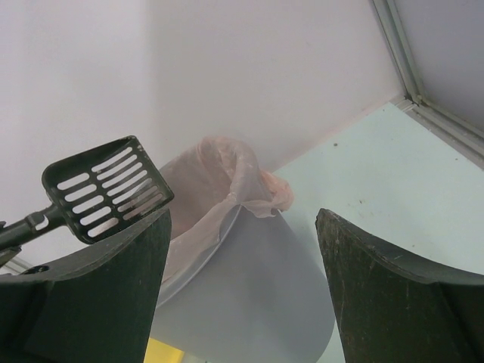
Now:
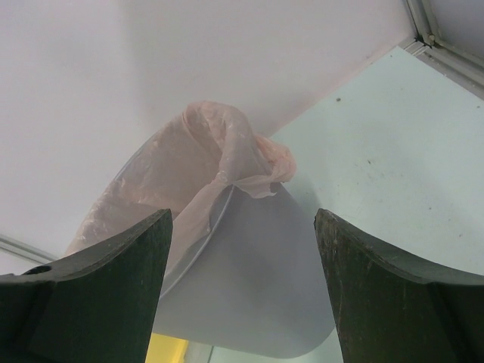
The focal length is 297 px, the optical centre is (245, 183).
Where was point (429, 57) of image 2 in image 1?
[417, 113]
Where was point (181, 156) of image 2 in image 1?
[192, 182]
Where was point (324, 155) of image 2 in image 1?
[320, 193]
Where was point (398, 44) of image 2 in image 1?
[389, 101]
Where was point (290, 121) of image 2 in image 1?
[290, 161]
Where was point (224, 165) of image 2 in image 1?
[234, 188]
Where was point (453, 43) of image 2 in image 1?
[437, 103]
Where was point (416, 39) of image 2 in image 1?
[405, 97]
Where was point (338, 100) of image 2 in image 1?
[335, 145]
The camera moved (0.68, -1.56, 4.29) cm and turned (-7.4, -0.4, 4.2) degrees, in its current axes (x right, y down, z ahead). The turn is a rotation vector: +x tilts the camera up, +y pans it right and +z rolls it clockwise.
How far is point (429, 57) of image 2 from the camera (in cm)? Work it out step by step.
Same point in image 1: (417, 113)
Lens distortion: small
Corrected for the turn = (417, 113) rotated by (7.4, 0.4, -4.2) degrees = (420, 57)
Shift in x = 420 - 429 = -9 px, too small to triangulate
Depth ≈ 55.5 cm
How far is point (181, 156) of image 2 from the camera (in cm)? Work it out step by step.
Same point in image 1: (192, 182)
Lens distortion: small
Corrected for the turn = (192, 182) rotated by (7.4, 0.4, -4.2) degrees = (192, 147)
Shift in x = 192 - 181 = 11 px
Pixels from centre = 192 - 245 = -53 px
Depth = (focal length * move right - pixels from centre * move ahead) / shift = (297 * 0.68 - (-53) * 4.29) / 11 = (201.96 - (-227.37)) / 11 = 429.33 / 11 = 39.0 cm
